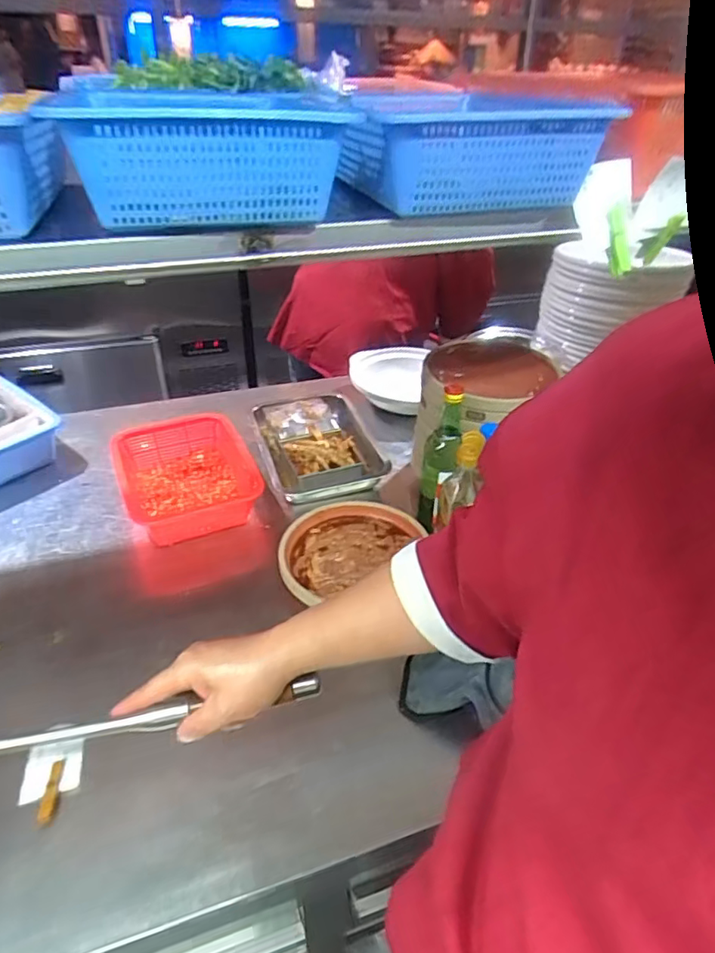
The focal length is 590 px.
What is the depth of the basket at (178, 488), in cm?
101.6
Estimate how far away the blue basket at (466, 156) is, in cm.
51.8
